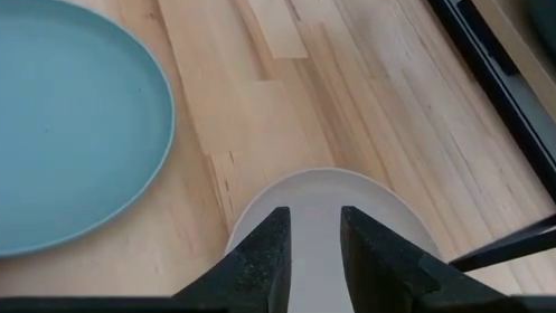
(1) please estimate depth for the spot at pixel <474, 41>
A) 1018mm
B) 477mm
Solution: B) 477mm
(2) Pick the farther one: the spot at pixel <19, 252> or the grey plate near <316, 182>.
A) the spot at pixel <19, 252>
B) the grey plate near <316, 182>
Solution: B) the grey plate near <316, 182>
(3) Distance from camera to the spot at pixel <496, 101> minus distance to the spot at pixel <124, 150>: what is it?
A) 200mm
B) 137mm
Solution: A) 200mm
(4) How far is the spot at pixel <171, 35> from where the picture was taken?
A) 155mm
B) 318mm
Solution: B) 318mm
(5) In this picture, how far from the camera is the spot at pixel <429, 262>?
A) 70mm
B) 48mm
Solution: A) 70mm
